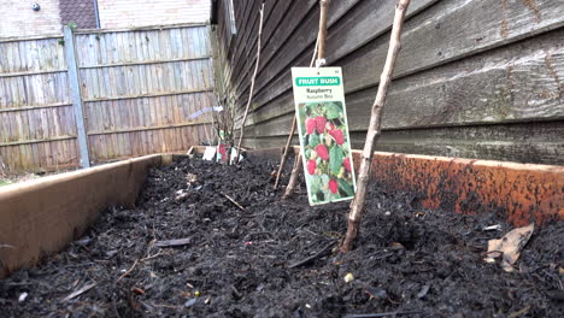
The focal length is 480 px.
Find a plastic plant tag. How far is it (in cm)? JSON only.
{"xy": [323, 134], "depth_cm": 61.4}
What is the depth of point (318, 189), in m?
0.600
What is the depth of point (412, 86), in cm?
60.7
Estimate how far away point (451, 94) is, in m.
0.542
